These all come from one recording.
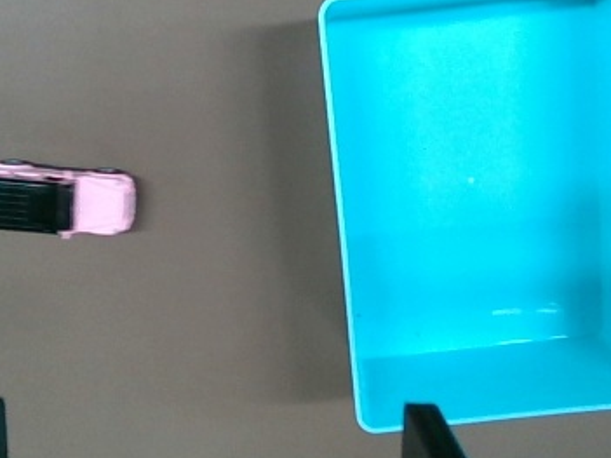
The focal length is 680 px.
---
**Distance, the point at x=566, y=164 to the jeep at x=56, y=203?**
Around 42.1 centimetres.

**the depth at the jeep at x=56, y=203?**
Around 53.3 centimetres.

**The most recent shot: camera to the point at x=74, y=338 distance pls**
Around 58.8 centimetres.

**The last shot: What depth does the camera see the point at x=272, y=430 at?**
Around 61.8 centimetres.

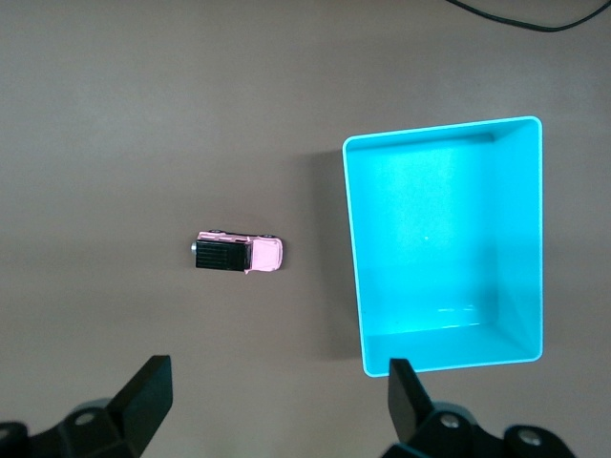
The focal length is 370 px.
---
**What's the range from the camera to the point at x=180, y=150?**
Around 54.7 centimetres.

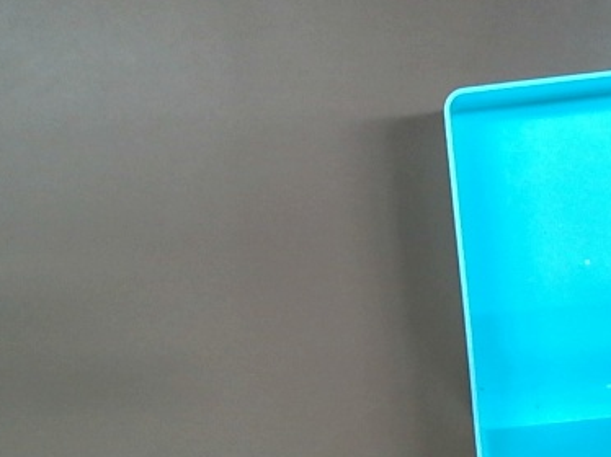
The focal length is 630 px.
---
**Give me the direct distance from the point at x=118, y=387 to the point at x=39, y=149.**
Around 22.8 centimetres.

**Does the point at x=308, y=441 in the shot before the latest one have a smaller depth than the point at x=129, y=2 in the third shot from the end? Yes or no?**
No.

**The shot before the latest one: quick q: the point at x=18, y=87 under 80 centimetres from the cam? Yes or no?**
Yes.

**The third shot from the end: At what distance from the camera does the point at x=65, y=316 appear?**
Around 58.3 centimetres.

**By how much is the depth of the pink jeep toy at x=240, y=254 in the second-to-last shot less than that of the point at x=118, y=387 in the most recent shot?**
8.7 centimetres.

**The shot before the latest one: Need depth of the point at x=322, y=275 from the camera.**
Around 57.3 centimetres.

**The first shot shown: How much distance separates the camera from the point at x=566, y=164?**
Around 57.3 centimetres.

